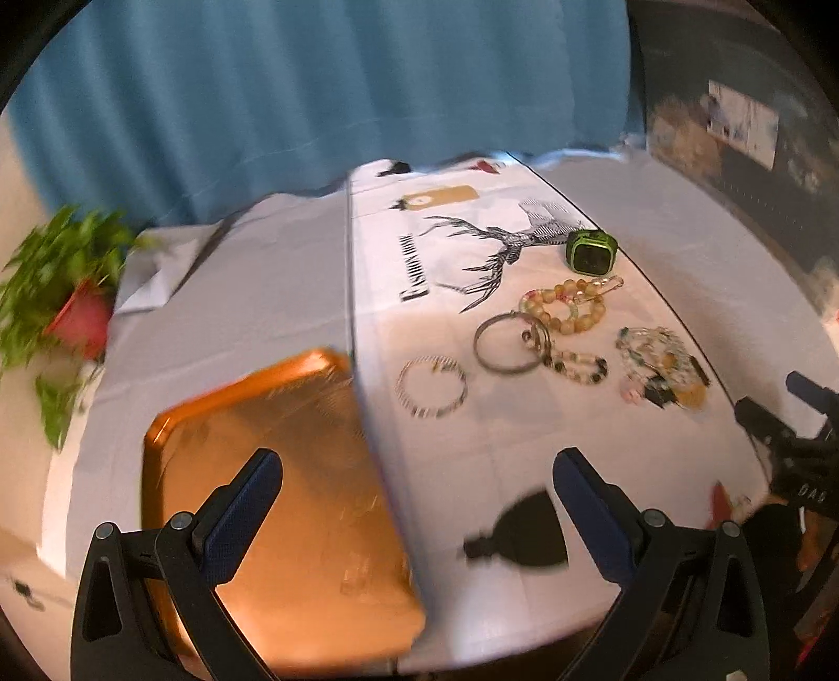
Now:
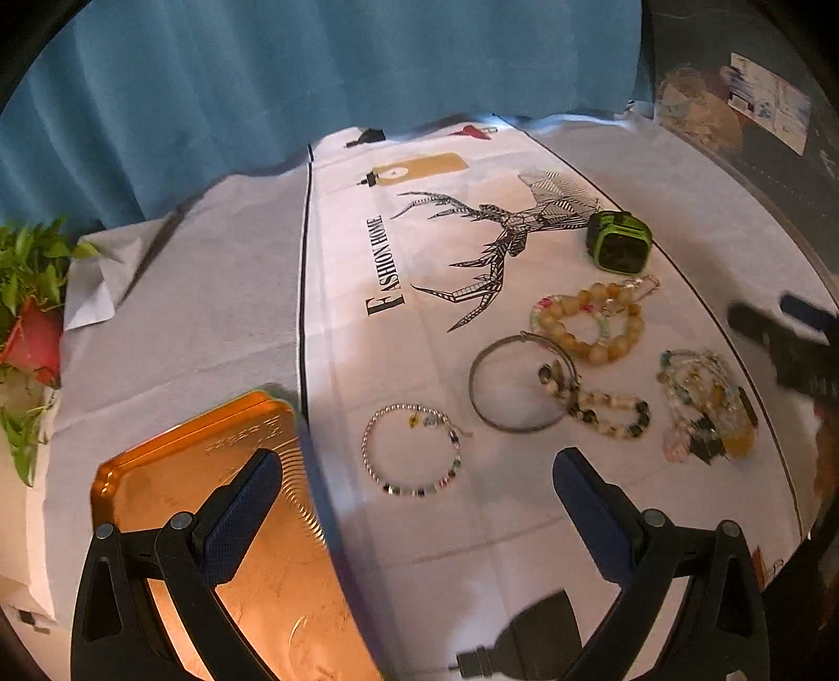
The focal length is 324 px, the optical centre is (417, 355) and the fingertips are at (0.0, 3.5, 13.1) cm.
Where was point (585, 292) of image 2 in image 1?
[560, 286]
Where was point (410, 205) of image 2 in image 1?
[433, 226]
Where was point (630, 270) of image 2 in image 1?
[598, 272]
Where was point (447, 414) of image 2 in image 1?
[458, 363]
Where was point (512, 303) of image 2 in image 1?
[507, 294]
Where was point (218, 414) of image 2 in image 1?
[279, 368]
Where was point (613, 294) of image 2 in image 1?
[581, 288]
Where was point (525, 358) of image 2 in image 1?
[514, 328]
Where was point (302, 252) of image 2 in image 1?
[347, 257]
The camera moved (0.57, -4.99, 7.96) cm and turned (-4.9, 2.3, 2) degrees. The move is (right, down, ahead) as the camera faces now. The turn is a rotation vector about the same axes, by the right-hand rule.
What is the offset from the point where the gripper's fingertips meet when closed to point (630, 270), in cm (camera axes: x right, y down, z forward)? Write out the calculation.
Match in image 1: (598, 272)
Lens distortion: too large to triangulate
Estimated depth: about 20.7 cm
Right of the camera: about 16.6 cm
Down from the camera: about -6.7 cm
From the fingertips = (right, down, depth) - fingertips = (16.6, -6.7, 20.7) - (0.0, 3.5, 13.1) = (16.6, -10.2, 7.6) cm
Between the fingers? no
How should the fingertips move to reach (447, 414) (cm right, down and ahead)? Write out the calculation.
Match in image 1: (458, 363)
Lens distortion: small
With the camera's turn undone = (458, 363) rotated by (4.9, -2.3, -2) degrees = (445, 334)
Shift in y = 334 - 414 = -80 px
Pixels from centre = 334 - 355 = -21 px
Depth = (focal length * move down - pixels from centre * move ahead) / shift = (324 * (-4.99) - (-21) * 7.96) / (-80) = (-1616.76 - (-167.16)) / (-80) = -1449.6 / (-80) = 18.1 cm
Right of the camera = (x - centre x) * depth / focal length = (447 - 417) * 18.1 / 324 = 1.7 cm
Down from the camera = (y - centre y) * depth / focal length = (414 - 355) * 18.1 / 324 = 3.3 cm
From the fingertips = (right, down, depth) - fingertips = (1.7, 3.3, 18.1) - (0.0, 3.5, 13.1) = (1.7, -0.2, 5.0) cm
Between the fingers? no
